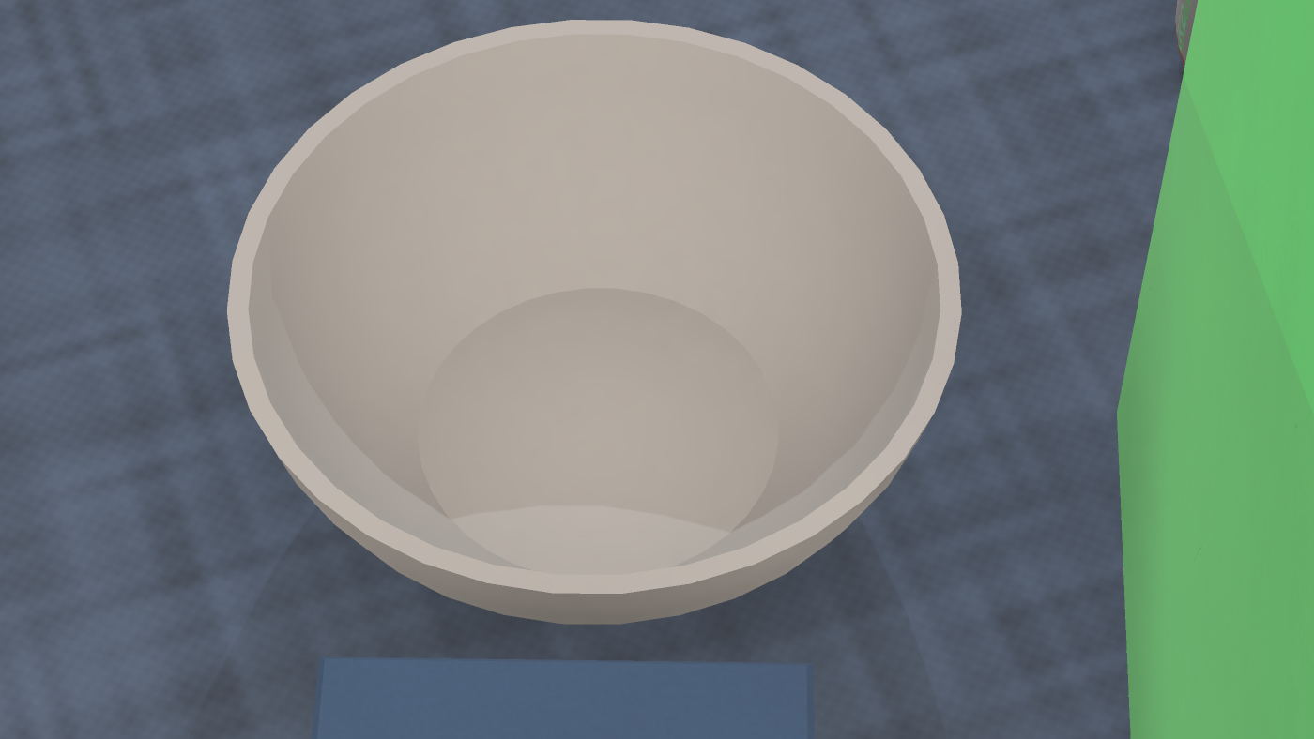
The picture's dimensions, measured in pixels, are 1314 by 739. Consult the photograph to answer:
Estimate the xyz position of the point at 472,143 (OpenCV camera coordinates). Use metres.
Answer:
(-0.028, -0.035, 0.481)

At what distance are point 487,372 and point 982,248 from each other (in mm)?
82

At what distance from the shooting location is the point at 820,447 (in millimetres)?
464

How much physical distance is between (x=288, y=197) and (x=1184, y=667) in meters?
0.150

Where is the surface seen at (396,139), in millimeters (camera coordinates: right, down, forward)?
(-39, -35, 474)

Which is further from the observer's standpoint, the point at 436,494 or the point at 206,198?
the point at 206,198

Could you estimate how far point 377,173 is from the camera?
474 mm

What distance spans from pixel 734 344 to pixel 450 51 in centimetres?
6.2

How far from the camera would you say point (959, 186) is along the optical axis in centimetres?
50.8

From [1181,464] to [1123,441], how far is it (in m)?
0.064

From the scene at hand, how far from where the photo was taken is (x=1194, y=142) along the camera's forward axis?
0.406 metres

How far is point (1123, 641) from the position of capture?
45.6 centimetres

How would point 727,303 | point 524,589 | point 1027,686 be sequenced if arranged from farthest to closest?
1. point 727,303
2. point 1027,686
3. point 524,589

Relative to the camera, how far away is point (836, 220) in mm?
474

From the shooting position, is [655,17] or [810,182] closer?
[810,182]

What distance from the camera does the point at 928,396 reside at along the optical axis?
1.425ft

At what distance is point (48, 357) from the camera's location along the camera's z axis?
19.17 inches
